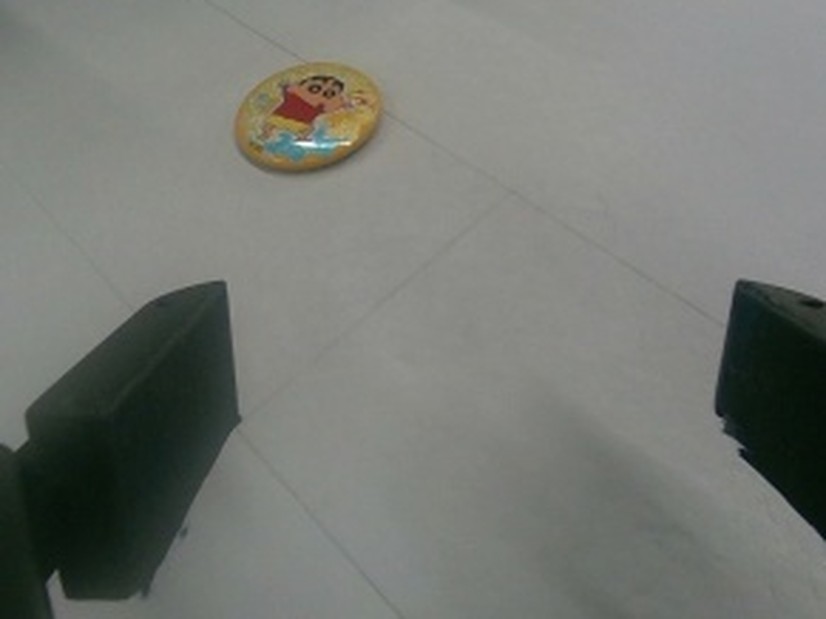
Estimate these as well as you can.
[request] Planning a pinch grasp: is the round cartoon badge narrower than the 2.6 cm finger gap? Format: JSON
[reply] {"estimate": false}
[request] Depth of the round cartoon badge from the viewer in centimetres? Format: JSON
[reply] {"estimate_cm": 18.1}
